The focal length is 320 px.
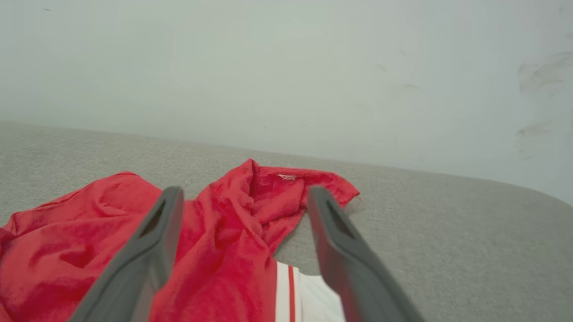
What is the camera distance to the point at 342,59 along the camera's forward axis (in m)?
0.534

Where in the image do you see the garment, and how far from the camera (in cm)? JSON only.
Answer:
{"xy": [219, 283], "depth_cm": 22.8}

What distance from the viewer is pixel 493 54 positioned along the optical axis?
507 mm

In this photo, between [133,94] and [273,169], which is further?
[133,94]

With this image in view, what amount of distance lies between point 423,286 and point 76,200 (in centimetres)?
32.9

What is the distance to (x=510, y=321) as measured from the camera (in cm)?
24.6

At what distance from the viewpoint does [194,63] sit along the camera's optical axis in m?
0.557

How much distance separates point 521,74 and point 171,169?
1.732ft

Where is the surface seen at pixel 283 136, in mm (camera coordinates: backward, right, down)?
(-605, -7, -46)

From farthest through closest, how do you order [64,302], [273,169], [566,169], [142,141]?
[566,169], [142,141], [273,169], [64,302]

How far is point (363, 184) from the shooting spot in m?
0.397

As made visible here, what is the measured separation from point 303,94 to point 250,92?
0.308 feet

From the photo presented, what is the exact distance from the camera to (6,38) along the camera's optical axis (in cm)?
56.9

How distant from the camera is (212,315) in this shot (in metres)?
0.207

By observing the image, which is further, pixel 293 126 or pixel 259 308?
pixel 293 126

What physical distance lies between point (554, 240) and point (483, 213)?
0.066 meters

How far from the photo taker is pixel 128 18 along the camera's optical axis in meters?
0.530

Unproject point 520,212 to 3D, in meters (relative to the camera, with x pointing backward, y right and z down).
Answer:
(-0.377, 0.259, 0.058)
